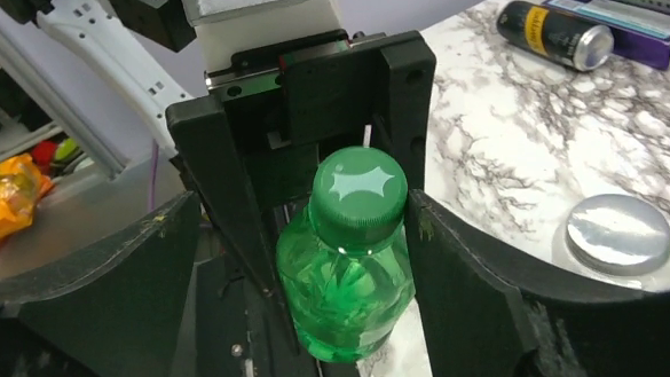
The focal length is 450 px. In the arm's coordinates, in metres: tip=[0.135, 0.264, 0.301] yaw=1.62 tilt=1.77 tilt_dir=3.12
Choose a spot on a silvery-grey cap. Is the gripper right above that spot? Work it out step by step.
Silvery-grey cap: pixel (619, 233)
Where the gripper would land: (327, 247)
Gap right in the picture ≈ 0.136 m
Gap up in the picture ≈ 0.066 m
Picture right, in the arm's axes = (cos(yaw), sin(yaw)) = (cos(1.62), sin(1.62)) = (-0.049, 0.999)
Picture up, in the arm's axes = (-sin(yaw), cos(yaw)) = (-0.999, -0.049)
Move = gap right * picture right + gap up * picture up = 0.136 * (-0.049, 0.999) + 0.066 * (-0.999, -0.049) = (-0.073, 0.133) m
Goal = tip + move = (0.135, 0.264) + (-0.073, 0.133) = (0.062, 0.397) m
Length of the move = sqrt((-0.073)^2 + 0.133^2) = 0.152 m
Lined up (within 0.02 m)? 0.152 >= 0.02, so no
